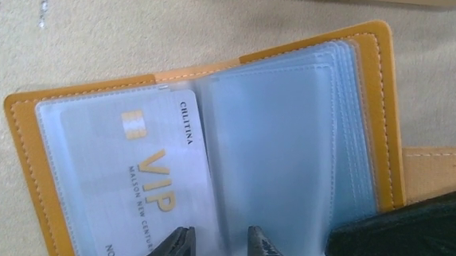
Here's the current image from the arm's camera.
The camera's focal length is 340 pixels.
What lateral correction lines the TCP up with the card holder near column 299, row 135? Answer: right: 30 mm
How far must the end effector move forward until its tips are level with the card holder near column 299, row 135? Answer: 13 mm
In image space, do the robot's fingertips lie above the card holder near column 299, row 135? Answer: no
